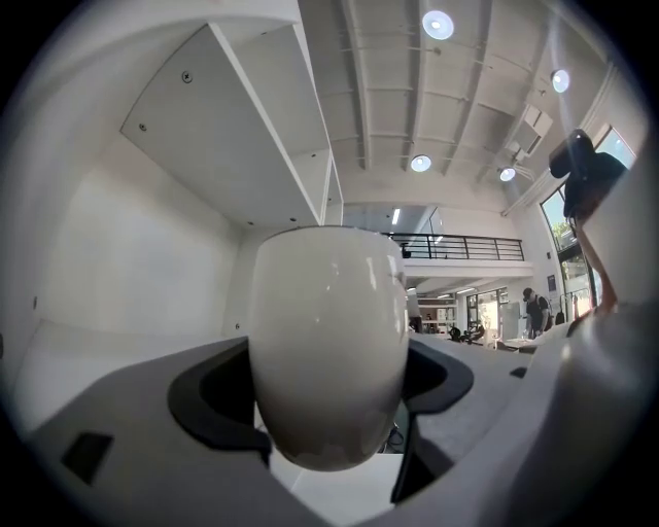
Q1. depth from camera for pixel (199, 309)
Answer in cm. Leave out the unit.
A1. 29.6

Q2. Pixel (250, 185) or pixel (436, 190): which one is farther away from the camera?
A2. pixel (436, 190)

Q3. how far pixel (436, 190) from pixel (273, 300)
Answer in cm. Leave out the unit.
A3. 608.3

Q4. Pixel (240, 204) closer than 74 centimetres to the lens? Answer yes or no.
A4. yes

Q5. Tell me the distance from the viewpoint to pixel (297, 170). Answer in cm. Leave out the unit.
A5. 47.7

Q6. From the camera's viewpoint, is pixel (355, 208) closer in than pixel (273, 300)? Answer yes or no.
A6. no

Q7. What's the 3D distance pixel (355, 208) to pixel (240, 204)? Answer in cm. Leave out the unit.
A7. 528.2

